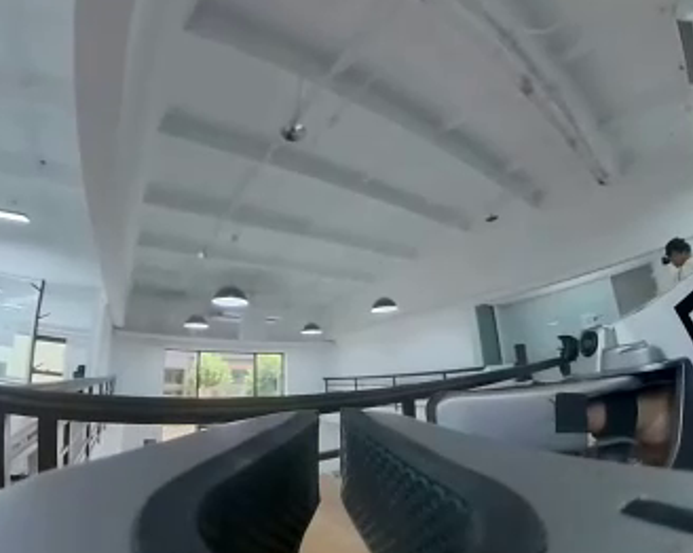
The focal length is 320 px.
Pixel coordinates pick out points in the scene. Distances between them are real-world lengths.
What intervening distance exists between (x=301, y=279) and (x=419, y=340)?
3108mm

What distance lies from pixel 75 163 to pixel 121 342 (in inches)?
173.95

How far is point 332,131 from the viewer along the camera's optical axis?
11.741ft

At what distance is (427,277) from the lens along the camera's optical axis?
6.980 m

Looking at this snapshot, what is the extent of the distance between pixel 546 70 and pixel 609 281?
494.5cm

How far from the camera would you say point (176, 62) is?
7.821 feet

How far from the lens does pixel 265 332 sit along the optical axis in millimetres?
7362

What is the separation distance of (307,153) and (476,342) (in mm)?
4942

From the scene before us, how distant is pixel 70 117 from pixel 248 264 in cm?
428.7

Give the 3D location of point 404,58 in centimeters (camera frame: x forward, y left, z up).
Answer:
(255.3, -55.6, 201.8)

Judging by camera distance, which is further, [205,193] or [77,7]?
[205,193]

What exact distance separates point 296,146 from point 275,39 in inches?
61.32

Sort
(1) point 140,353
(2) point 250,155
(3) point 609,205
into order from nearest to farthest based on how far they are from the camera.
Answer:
(2) point 250,155 → (3) point 609,205 → (1) point 140,353

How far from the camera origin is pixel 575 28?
1.973 m

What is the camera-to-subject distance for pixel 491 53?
2.239m

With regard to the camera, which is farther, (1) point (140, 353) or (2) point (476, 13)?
(1) point (140, 353)

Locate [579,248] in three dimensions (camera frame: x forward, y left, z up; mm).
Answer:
(4840, -4036, 432)

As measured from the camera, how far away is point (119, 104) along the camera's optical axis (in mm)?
1099

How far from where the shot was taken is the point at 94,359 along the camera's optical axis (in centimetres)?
415.8

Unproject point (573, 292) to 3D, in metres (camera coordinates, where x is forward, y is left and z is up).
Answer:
(5.843, -4.666, -0.391)

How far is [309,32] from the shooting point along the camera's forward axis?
2260mm

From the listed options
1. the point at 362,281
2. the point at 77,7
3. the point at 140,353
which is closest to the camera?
the point at 77,7

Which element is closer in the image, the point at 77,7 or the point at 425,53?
the point at 77,7
